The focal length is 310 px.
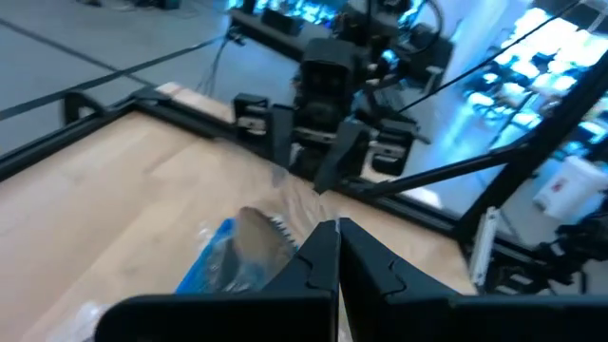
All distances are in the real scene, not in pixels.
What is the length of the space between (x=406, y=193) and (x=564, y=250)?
34.3 cm

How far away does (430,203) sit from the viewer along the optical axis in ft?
2.29

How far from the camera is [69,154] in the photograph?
0.45 m

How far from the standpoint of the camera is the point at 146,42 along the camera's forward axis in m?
3.04

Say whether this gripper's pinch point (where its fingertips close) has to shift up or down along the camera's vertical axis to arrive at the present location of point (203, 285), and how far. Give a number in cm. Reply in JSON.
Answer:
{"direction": "down", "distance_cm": 10.3}

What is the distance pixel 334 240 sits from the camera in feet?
0.28

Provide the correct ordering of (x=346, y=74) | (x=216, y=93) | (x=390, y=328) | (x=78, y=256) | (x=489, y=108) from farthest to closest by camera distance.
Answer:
1. (x=489, y=108)
2. (x=216, y=93)
3. (x=78, y=256)
4. (x=346, y=74)
5. (x=390, y=328)

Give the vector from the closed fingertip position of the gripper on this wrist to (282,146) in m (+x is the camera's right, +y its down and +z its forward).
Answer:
(-0.032, -0.044, 0.173)

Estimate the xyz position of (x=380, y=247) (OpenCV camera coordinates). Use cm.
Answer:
(2.0, 1.9, 8.1)

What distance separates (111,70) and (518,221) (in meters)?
3.65

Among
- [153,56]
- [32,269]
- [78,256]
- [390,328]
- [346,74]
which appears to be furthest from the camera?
[153,56]

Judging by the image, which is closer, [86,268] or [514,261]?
[86,268]

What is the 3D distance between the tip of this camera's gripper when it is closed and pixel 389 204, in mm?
553

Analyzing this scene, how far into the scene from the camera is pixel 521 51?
3.99m

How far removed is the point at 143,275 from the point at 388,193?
45.0 cm

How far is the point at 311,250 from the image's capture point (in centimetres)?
7.9

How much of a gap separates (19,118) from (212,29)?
3038mm

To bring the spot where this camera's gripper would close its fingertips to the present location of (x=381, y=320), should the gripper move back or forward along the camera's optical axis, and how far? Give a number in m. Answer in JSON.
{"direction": "back", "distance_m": 0.048}

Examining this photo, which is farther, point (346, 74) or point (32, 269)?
point (32, 269)

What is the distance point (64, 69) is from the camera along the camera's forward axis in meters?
2.15

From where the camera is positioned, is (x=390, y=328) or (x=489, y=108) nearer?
(x=390, y=328)

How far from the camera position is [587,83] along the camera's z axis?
46.1 cm

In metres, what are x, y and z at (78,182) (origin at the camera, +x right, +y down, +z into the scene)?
(-0.311, 0.012, 0.415)

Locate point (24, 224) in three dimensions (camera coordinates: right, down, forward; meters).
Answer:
(-0.319, 0.057, 0.344)

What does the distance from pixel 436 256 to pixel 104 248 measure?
53.8 cm

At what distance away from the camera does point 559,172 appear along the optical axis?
9.982 ft

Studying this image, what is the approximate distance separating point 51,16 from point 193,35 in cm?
135.8
